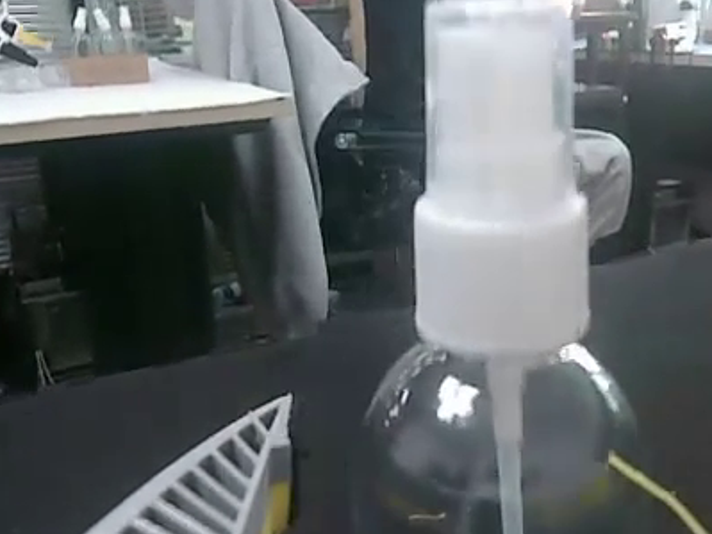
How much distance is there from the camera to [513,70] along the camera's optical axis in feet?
0.318

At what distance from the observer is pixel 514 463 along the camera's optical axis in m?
0.105

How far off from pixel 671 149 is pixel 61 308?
1.608 meters

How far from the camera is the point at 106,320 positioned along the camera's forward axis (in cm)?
149.2

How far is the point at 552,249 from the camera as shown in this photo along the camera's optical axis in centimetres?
10.1

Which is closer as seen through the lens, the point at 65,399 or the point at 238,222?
the point at 65,399

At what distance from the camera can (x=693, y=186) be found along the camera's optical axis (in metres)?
2.150

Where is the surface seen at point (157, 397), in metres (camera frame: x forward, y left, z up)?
(0.327, 0.079, -0.052)

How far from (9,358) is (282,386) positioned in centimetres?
149.9

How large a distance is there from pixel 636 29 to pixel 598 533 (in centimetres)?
221.6

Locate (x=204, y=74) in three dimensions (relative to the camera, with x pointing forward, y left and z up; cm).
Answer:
(167.4, 30.9, 39.4)

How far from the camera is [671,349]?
0.342 metres

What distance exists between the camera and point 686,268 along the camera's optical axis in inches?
17.08

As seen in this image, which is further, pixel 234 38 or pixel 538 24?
pixel 234 38

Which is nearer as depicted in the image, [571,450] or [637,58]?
[571,450]

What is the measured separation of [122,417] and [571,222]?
25.0 cm

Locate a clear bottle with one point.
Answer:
[489, 474]

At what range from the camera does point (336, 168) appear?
5.703 ft
